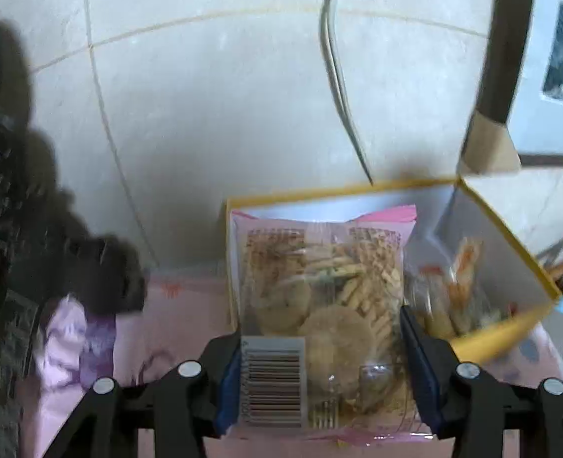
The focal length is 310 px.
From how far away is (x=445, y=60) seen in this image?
297 mm

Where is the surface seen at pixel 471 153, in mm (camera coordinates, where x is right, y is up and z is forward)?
(273, 113, 373)

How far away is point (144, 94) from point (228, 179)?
14.8 centimetres

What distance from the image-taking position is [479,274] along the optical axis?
0.361 m

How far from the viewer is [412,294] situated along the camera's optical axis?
0.320 meters

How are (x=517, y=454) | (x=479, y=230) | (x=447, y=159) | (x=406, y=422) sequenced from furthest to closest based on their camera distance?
1. (x=447, y=159)
2. (x=479, y=230)
3. (x=517, y=454)
4. (x=406, y=422)

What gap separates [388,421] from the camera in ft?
0.320

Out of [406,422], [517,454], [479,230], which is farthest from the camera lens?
[479,230]

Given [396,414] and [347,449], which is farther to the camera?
[347,449]

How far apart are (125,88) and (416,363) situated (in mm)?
349

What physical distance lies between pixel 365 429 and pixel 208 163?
1.066 ft

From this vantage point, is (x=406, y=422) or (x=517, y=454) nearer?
(x=406, y=422)

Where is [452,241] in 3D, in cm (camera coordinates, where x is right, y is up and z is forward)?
(26.6, -2.0, 42.5)

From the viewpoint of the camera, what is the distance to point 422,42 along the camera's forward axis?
0.924 feet

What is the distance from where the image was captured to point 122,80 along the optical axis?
0.887 ft

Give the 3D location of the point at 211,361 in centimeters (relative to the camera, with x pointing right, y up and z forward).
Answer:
(-2.3, -4.1, 8.9)

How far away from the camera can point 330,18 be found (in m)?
0.259

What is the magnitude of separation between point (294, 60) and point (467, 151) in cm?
28.3

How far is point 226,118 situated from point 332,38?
0.474ft

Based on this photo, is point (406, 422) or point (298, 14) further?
point (298, 14)

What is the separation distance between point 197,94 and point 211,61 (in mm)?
39

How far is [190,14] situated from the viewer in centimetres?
24.0

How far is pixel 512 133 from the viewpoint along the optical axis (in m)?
0.335
